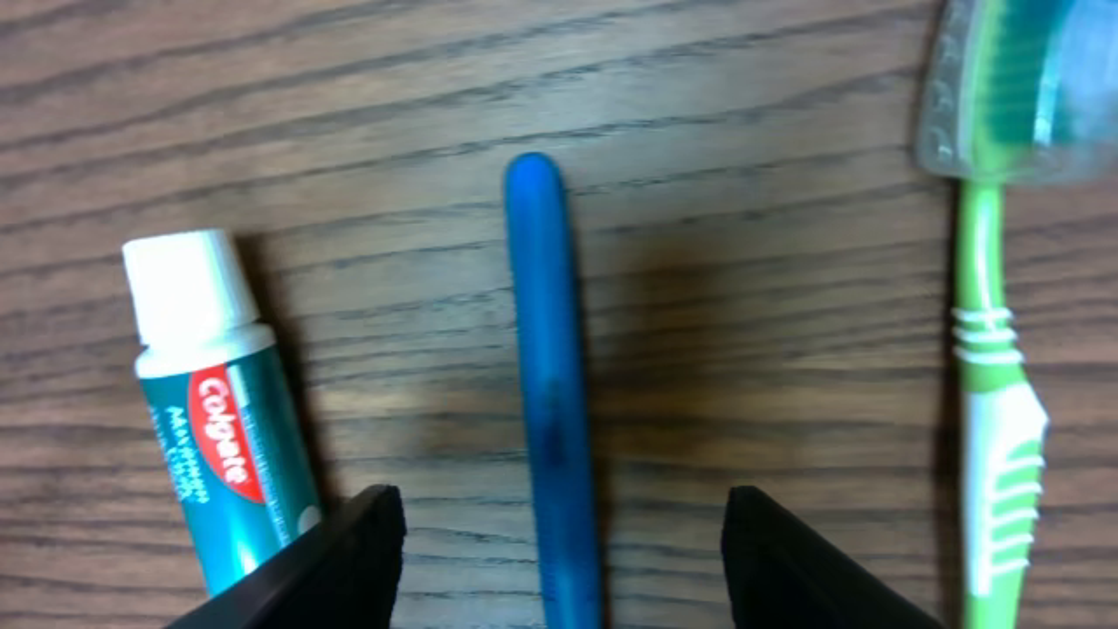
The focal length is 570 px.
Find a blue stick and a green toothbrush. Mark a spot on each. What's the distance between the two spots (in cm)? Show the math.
Blue stick: at (545, 350), depth ≈ 9.8 cm
Green toothbrush: at (987, 350), depth ≈ 9.5 cm
Offset across the image ≈ 7.5 cm
Depth offset = 9.8 - 9.5 = 0.3 cm
Distance = √(offset across the image² + depth offset²) = √(7.5² + 0.3²) = 7.5 cm
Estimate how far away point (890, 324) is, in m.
0.104
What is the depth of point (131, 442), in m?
0.118
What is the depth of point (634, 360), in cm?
10.8
